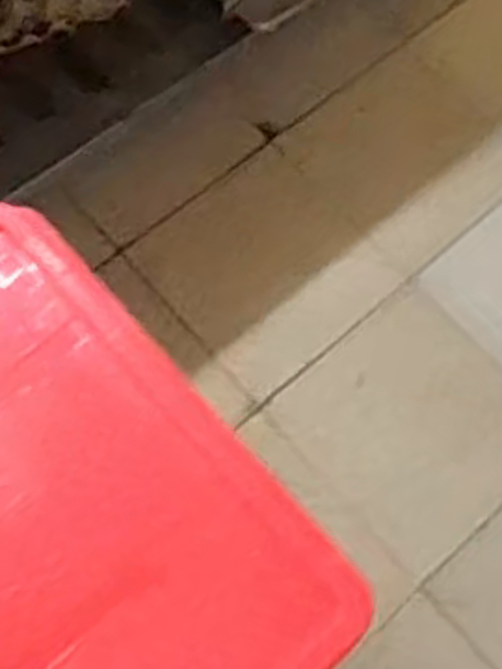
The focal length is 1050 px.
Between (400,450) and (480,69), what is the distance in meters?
0.69

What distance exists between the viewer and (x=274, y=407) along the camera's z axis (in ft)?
4.98

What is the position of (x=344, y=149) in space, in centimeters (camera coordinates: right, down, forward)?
(15.4, -30.2, 170.9)

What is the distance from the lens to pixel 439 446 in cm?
152.2

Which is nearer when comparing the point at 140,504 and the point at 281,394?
the point at 140,504

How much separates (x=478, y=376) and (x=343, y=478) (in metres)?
0.25

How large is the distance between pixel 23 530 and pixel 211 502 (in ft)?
0.48

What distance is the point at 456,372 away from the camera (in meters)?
1.56

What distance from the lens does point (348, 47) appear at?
1.73 m

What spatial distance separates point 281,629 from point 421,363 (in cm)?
81.0

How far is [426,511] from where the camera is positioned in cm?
148.7

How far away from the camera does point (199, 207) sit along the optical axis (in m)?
1.60

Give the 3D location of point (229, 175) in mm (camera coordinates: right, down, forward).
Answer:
(-33, -249, 1635)

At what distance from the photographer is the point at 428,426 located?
1532 millimetres

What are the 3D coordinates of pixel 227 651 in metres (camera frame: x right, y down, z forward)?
(-0.018, 0.226, 0.800)

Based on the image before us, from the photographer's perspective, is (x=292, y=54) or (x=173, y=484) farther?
(x=292, y=54)

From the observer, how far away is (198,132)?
1.61m

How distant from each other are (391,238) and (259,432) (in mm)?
379

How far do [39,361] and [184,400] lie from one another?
123 millimetres

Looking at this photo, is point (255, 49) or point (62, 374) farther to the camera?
point (255, 49)

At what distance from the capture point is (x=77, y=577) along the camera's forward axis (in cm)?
81.9
